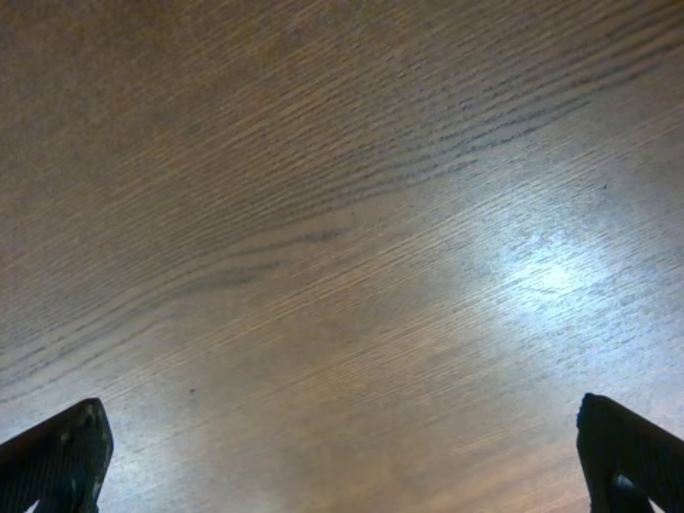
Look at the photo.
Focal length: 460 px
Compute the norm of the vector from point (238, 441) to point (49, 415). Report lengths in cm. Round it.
Approx. 12 centimetres.
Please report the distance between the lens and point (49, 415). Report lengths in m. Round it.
Approx. 0.28 metres.
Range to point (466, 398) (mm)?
Approx. 296 millimetres.
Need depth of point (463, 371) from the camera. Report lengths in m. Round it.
Approx. 0.29 metres.
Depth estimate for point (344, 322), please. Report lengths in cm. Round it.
Approx. 26 centimetres.
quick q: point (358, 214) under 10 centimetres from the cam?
No.
